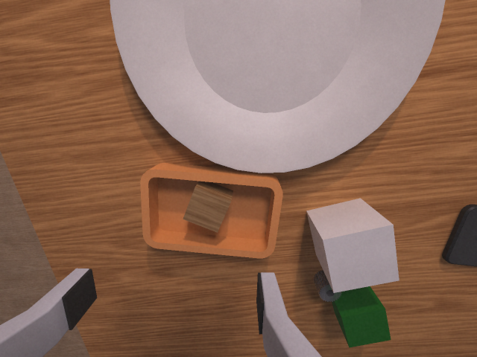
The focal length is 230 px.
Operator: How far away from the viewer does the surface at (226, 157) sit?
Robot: 21.5 centimeters
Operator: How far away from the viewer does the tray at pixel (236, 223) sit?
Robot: 25.3 centimeters
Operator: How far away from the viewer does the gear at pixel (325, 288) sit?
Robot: 24.9 centimeters
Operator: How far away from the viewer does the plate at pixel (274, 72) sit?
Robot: 20.5 centimeters
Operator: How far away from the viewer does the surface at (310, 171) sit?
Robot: 23.5 centimeters
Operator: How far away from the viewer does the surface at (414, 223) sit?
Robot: 24.7 centimeters
